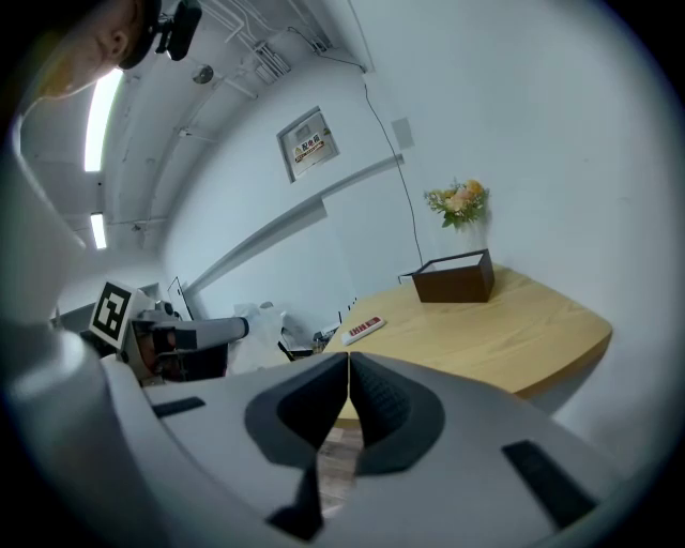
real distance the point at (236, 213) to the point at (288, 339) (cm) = 152.9
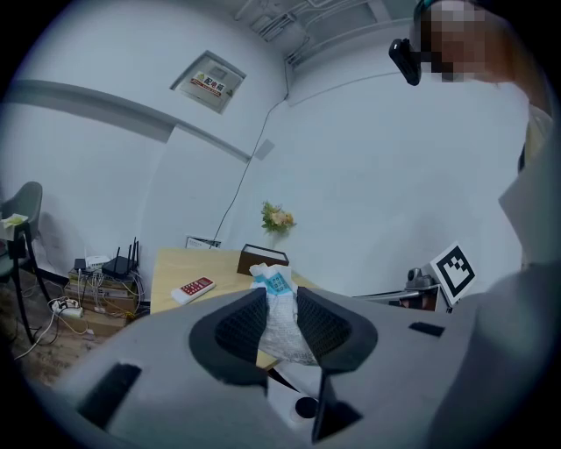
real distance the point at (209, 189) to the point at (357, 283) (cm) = 112.1
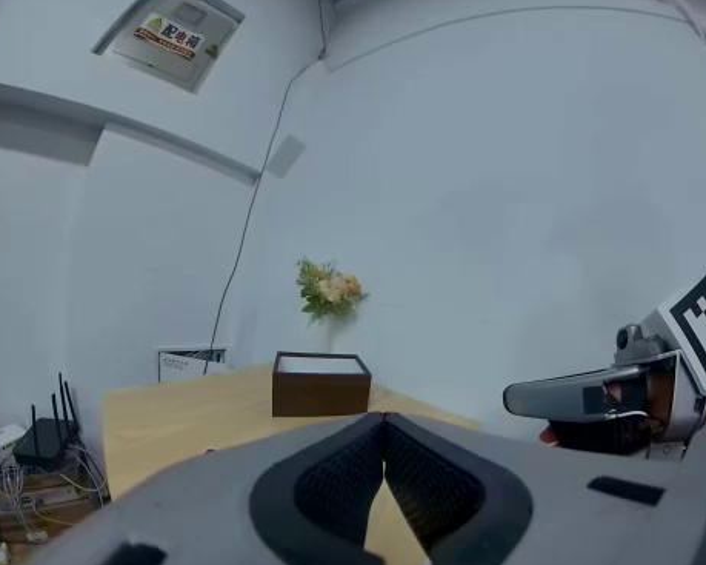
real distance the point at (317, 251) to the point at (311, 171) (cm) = 37.0
